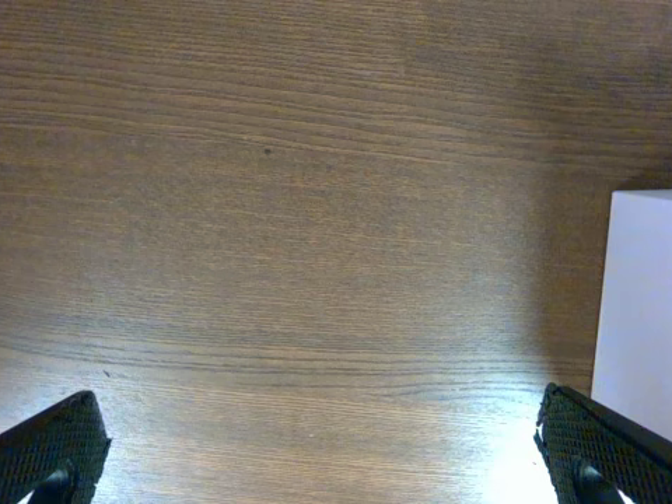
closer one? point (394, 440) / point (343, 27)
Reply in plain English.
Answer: Of point (394, 440) and point (343, 27), the lower depth value goes to point (343, 27).
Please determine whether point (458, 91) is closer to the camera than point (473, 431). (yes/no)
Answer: Yes.
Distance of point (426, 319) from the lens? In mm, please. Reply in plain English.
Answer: The z-distance from the camera to point (426, 319) is 319 millimetres.
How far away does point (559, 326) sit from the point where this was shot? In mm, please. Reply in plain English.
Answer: The camera is separated from point (559, 326) by 319 millimetres.
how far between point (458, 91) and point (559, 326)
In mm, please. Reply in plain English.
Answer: From point (458, 91) to point (559, 326) it is 176 millimetres.
